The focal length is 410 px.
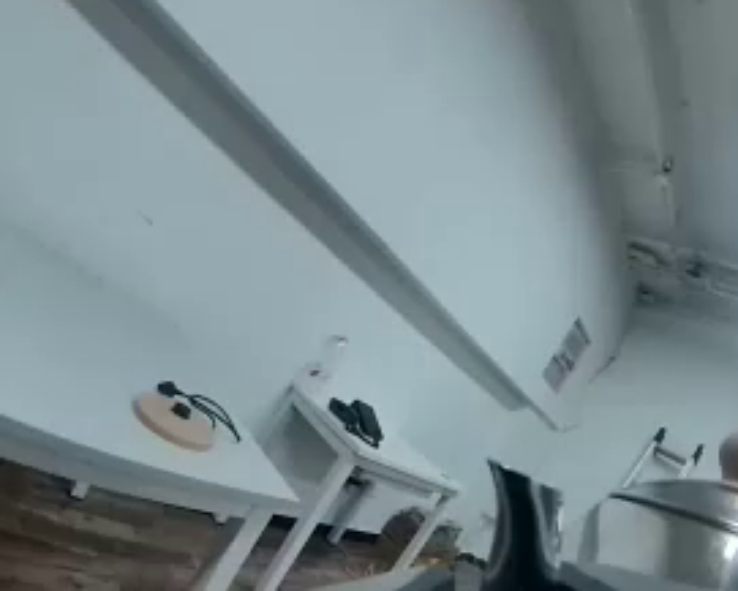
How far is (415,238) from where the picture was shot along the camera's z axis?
1856mm

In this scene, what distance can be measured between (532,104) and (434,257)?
967mm

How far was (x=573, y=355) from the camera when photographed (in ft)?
9.747

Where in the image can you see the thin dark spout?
(518, 584)

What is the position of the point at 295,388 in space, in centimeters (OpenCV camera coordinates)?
(-34.1, 40.8, 189.1)

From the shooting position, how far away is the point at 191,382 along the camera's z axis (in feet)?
3.375

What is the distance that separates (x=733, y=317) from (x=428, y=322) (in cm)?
288.5

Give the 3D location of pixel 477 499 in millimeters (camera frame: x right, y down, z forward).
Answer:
(844, 1717, 3093)

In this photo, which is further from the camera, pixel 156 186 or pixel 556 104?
pixel 556 104

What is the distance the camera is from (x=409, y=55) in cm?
158.0

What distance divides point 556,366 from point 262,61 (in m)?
2.684

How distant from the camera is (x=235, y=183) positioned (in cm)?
155.6

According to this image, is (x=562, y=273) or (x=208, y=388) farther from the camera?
(x=562, y=273)

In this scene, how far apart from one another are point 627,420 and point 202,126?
3543 millimetres

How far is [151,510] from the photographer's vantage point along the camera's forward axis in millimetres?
1589

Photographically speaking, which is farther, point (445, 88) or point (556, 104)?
point (556, 104)

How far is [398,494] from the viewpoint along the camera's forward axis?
2518 mm

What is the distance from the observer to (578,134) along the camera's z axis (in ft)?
7.341
